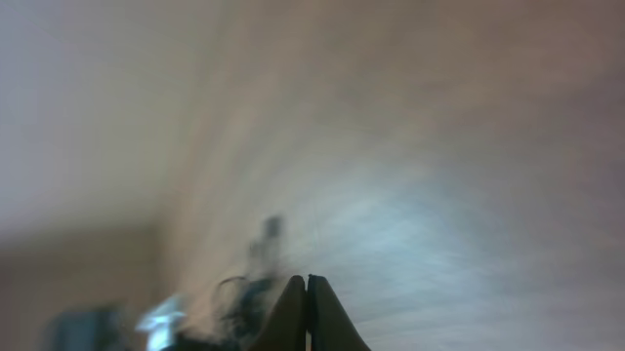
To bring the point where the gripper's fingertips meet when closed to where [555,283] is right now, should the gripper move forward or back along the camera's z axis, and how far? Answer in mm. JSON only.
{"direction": "forward", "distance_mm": 66}

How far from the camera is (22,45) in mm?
445

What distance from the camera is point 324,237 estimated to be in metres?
0.31

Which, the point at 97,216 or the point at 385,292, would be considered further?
the point at 97,216

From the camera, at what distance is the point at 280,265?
37.2 cm

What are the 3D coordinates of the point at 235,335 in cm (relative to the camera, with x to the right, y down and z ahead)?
(-10.8, 23.8, 46.4)

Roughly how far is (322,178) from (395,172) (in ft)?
0.28

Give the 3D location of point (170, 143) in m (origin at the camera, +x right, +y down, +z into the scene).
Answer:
(-0.321, -0.072, 0.730)

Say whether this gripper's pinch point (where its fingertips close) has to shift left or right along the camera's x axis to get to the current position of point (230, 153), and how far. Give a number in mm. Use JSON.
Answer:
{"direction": "left", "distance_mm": 119}

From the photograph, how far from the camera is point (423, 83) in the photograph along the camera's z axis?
0.725 ft

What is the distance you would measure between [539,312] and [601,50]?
5.27 inches

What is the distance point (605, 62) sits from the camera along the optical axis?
0.15 m

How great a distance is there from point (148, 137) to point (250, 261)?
424mm

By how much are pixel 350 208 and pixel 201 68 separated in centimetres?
43.7

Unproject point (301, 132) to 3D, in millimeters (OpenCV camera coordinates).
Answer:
(-9, -45, 338)

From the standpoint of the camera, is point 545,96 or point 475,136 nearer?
point 545,96

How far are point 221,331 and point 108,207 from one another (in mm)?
580

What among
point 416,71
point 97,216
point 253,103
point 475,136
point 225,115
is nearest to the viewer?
point 475,136

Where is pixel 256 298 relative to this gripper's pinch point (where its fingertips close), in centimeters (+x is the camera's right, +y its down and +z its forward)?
(-7.0, 13.0, 32.5)

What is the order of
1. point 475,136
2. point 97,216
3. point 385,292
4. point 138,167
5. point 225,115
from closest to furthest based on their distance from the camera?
point 475,136 → point 385,292 → point 225,115 → point 138,167 → point 97,216

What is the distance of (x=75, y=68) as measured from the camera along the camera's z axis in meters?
0.50

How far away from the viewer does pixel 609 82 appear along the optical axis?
5.68 inches

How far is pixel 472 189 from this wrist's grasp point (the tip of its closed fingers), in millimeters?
144

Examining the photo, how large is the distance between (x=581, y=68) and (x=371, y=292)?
20.1 centimetres

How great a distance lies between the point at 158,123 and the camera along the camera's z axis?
66.3 centimetres

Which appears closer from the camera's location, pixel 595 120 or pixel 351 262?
pixel 595 120

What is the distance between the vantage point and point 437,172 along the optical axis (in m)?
0.21
